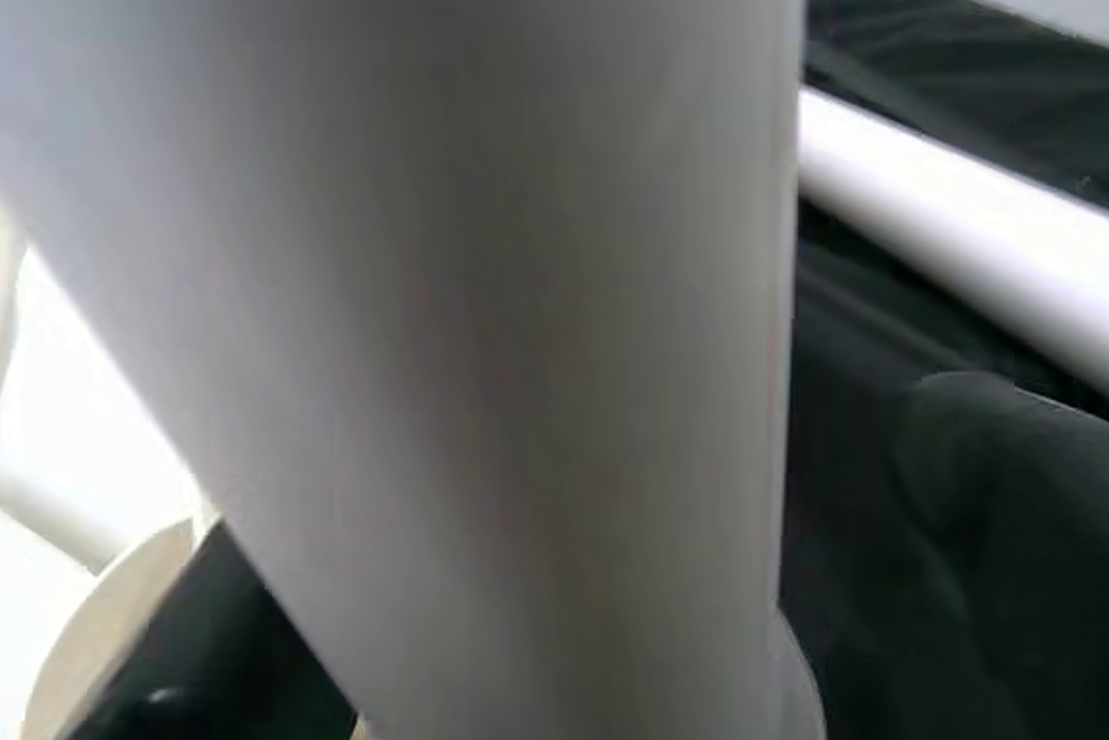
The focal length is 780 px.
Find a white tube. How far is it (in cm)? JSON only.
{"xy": [1094, 288], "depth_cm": 17.3}
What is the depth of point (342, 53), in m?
0.04
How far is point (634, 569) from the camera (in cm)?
5.9
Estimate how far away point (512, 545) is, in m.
0.06
